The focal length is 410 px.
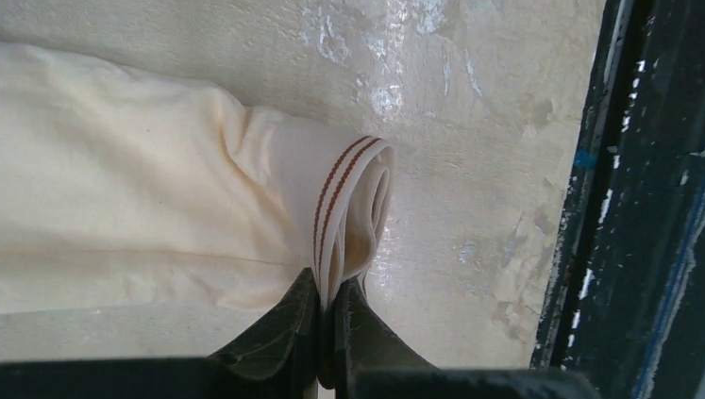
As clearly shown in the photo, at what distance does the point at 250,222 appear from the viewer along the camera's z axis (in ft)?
0.540

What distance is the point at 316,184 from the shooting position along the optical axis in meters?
0.121

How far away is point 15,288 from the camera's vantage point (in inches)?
6.07

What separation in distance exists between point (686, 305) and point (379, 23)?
0.247m

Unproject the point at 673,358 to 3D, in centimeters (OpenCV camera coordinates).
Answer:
(20.4, 10.1, 25.3)

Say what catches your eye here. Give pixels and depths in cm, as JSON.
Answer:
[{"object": "underwear", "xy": [116, 200], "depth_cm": 15.3}]

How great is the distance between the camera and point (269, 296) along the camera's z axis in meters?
0.172

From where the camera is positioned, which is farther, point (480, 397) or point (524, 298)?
point (524, 298)

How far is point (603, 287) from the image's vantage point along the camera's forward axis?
0.230 meters

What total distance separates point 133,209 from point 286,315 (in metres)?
0.093

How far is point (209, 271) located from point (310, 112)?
0.253 ft

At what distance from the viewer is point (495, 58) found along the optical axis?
0.183 meters

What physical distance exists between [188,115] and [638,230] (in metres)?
0.236

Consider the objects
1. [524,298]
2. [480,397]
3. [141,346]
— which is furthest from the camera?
[524,298]

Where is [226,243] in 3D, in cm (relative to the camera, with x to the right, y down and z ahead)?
(-5.2, 1.8, 16.6)

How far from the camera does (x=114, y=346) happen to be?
0.176 m

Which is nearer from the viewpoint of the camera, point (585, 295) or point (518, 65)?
point (518, 65)

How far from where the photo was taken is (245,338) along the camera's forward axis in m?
0.085
